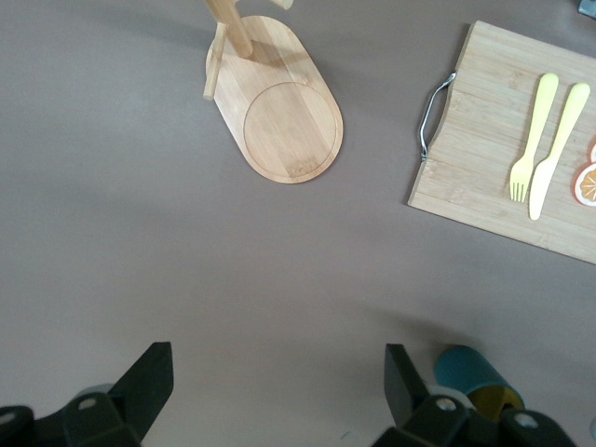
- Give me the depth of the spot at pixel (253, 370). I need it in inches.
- 21.0in.
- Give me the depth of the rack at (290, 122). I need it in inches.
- 18.4in.
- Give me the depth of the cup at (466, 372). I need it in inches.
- 18.2in.
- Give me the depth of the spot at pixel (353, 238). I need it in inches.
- 19.7in.
